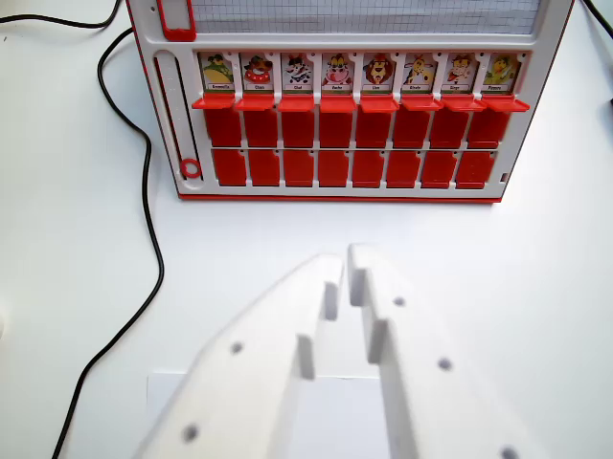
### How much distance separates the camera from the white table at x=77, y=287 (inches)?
around 11.5in

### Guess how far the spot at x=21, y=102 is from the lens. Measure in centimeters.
around 35.1cm

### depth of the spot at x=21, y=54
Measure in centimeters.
around 36.9cm

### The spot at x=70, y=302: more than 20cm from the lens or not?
yes

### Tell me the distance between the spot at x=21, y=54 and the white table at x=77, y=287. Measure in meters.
around 0.286m

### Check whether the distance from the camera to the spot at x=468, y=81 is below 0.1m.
no

